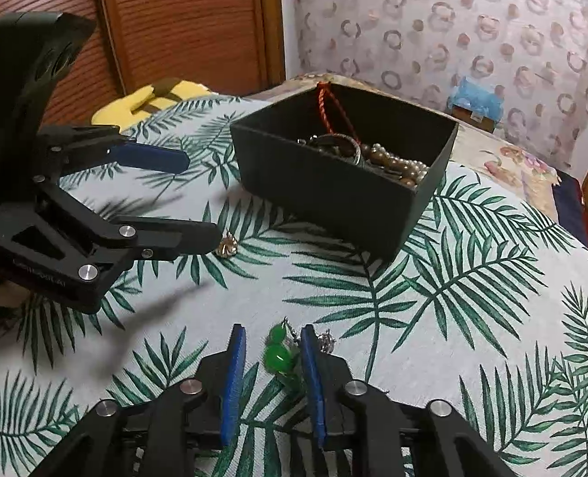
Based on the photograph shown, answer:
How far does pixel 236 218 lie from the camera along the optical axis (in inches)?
7.70

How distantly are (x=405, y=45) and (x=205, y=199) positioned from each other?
2.020 meters

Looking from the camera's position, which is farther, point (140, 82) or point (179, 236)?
point (140, 82)

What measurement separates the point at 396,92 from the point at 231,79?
4.224 ft

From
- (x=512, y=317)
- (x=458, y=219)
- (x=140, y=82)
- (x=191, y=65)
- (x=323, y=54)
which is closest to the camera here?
(x=512, y=317)

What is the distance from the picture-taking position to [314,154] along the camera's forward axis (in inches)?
5.76

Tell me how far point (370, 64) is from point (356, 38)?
0.730 ft

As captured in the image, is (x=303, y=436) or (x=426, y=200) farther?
(x=426, y=200)

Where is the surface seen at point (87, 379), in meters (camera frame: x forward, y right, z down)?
(0.113, -0.117, 0.078)

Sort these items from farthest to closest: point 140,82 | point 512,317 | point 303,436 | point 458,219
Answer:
1. point 140,82
2. point 458,219
3. point 512,317
4. point 303,436

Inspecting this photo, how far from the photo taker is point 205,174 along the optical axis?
0.237 metres

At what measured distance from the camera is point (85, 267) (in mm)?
78

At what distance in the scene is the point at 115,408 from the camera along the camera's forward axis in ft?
0.186

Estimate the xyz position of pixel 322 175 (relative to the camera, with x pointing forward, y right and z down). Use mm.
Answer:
(154, 16, -35)

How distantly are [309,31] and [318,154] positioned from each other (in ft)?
7.489

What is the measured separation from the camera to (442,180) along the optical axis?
22.3 centimetres

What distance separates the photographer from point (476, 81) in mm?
1364

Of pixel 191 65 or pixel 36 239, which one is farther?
pixel 191 65

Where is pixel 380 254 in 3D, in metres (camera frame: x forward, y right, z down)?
(0.164, 0.052, 0.009)

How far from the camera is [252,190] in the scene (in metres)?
0.210

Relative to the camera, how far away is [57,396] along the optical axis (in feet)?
0.332

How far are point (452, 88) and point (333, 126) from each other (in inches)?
74.21

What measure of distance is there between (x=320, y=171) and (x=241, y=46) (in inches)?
48.17
